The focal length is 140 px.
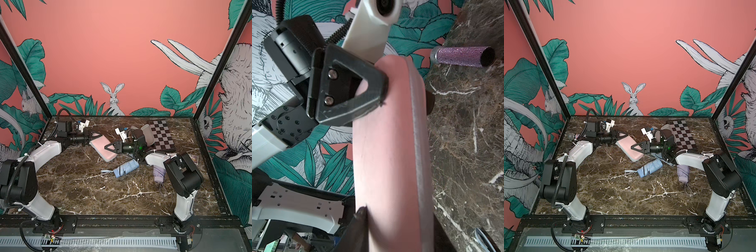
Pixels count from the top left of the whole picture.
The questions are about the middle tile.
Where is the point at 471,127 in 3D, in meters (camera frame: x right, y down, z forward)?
(0.191, 0.002, 0.269)

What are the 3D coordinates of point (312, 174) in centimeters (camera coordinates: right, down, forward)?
(-31.5, 22.2, 72.8)

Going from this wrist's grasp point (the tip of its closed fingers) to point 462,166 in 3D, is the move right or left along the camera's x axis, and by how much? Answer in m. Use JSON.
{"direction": "right", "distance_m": 0.155}

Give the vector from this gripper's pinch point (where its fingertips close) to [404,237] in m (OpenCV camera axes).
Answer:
(0.002, -0.003, -0.028)

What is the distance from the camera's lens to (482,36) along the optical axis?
1.081 ft

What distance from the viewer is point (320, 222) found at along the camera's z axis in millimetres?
378

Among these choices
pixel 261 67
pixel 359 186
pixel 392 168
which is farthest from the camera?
pixel 261 67

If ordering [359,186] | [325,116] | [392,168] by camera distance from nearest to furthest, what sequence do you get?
1. [392,168]
2. [359,186]
3. [325,116]

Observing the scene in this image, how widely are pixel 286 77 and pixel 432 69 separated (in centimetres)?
46.5

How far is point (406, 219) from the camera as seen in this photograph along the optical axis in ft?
0.22

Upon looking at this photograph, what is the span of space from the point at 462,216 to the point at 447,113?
0.717 feet

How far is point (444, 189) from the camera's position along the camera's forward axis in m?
0.28

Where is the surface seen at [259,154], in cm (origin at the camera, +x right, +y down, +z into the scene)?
(-19.9, 4.5, 26.3)

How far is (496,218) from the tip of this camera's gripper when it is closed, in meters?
0.19

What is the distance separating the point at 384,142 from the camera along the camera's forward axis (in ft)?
0.26

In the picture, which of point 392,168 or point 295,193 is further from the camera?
point 295,193

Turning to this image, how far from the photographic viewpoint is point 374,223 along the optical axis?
0.08 m

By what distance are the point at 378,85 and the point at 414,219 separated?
0.07 m

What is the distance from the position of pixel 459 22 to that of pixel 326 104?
1.779 ft

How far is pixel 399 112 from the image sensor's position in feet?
0.25

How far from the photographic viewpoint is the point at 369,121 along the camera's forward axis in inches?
3.69

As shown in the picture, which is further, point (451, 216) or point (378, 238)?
point (451, 216)

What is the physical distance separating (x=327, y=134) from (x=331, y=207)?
1.052ft

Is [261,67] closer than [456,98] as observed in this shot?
No

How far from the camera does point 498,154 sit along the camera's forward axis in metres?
0.20

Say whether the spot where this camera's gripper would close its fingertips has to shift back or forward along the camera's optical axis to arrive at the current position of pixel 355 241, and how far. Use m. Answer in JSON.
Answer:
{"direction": "back", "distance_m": 0.029}

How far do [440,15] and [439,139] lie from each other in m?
0.46
